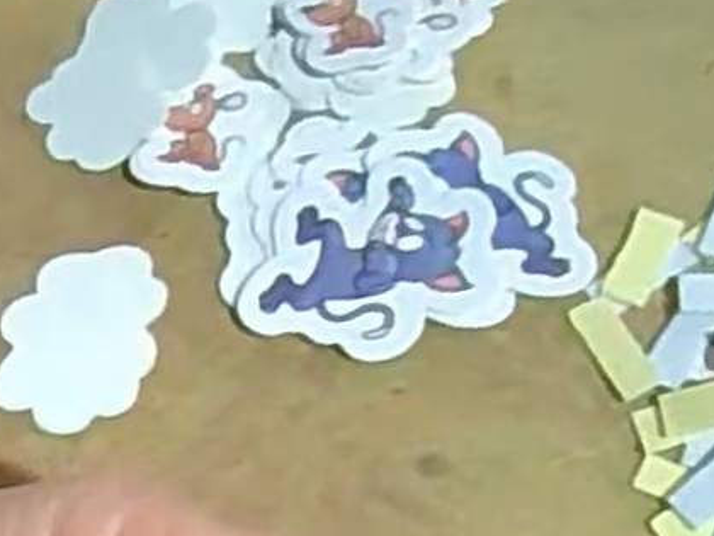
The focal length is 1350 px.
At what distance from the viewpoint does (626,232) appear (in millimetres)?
332

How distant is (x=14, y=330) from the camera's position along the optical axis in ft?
1.079

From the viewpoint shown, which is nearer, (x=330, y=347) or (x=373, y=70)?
(x=330, y=347)

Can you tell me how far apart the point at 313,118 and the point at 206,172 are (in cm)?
3.2

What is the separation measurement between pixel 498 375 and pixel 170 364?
0.078 m

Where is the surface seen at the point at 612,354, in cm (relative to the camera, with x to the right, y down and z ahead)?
(6.0, 2.0, 31.3)

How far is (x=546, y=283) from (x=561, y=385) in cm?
2.7

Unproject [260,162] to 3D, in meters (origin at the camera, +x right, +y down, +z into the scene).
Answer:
(-0.025, -0.027, 0.350)

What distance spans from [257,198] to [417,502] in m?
0.092

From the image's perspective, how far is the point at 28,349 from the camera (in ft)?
1.072

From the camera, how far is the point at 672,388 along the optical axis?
0.305 meters

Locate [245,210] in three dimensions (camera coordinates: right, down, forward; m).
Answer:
(-0.028, -0.015, 0.342)

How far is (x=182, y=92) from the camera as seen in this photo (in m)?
0.364

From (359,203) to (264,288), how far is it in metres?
0.033

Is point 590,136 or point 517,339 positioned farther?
point 590,136

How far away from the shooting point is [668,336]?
0.313 m

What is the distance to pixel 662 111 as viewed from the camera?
0.355 meters

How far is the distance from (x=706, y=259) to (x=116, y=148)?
6.06 inches

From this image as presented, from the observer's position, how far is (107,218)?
0.347 metres

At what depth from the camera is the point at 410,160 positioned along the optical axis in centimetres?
34.5

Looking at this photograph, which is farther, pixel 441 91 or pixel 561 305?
pixel 441 91
